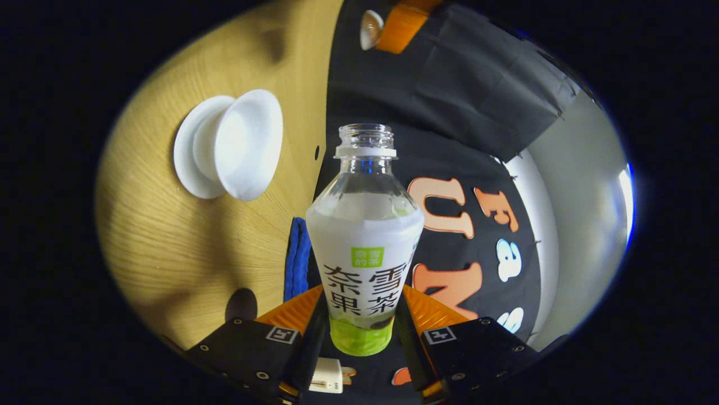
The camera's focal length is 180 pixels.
### What's the z-distance of the spot at pixel column 342, row 309 from the camera?
0.088 m

### Does the camera see the spot at pixel column 423, row 289 at a greater distance than the spot at pixel column 393, row 237? Reply YES or NO.
YES

### i need the depth for the spot at pixel column 313, row 310
0.093 m

### Looking at this photo, is the spot at pixel column 443, row 225 farther from the camera than the spot at pixel column 369, row 229? Reply YES or NO.
YES

### Find the distance between the spot at pixel column 456, row 251 and the camera.
0.628 m

